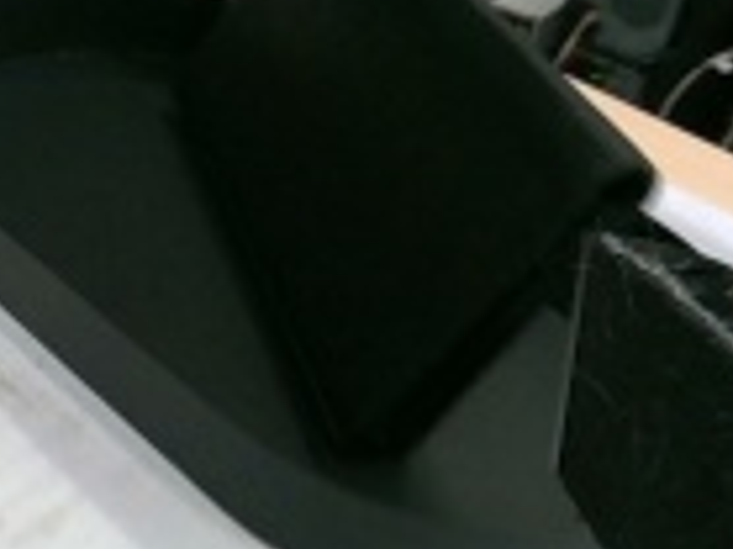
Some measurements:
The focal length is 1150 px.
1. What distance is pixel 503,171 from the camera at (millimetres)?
277 millimetres
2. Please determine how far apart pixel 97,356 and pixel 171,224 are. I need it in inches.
3.3 inches
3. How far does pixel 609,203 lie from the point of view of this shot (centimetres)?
26.1 centimetres
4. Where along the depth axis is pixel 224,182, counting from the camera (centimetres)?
36.7 centimetres
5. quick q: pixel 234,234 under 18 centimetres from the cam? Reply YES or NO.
NO
